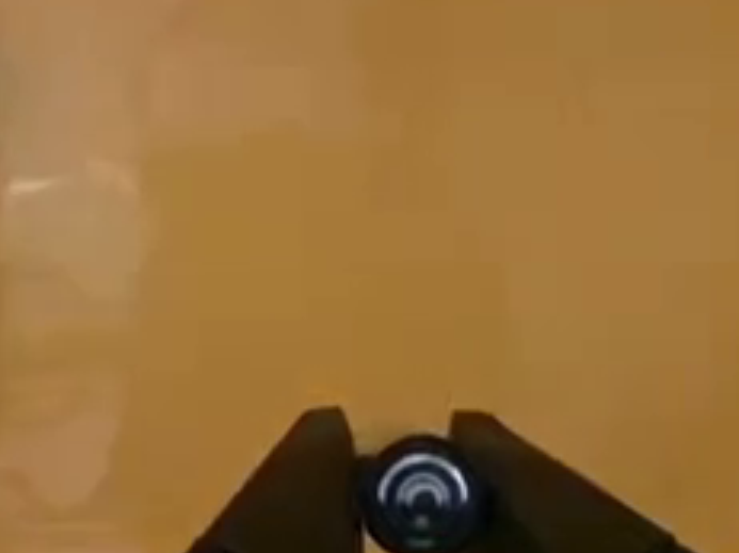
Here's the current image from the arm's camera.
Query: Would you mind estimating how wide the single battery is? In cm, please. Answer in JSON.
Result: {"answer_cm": 1.1}
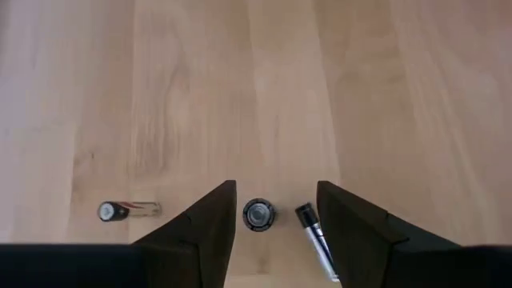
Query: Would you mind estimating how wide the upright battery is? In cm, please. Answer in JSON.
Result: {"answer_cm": 1.4}
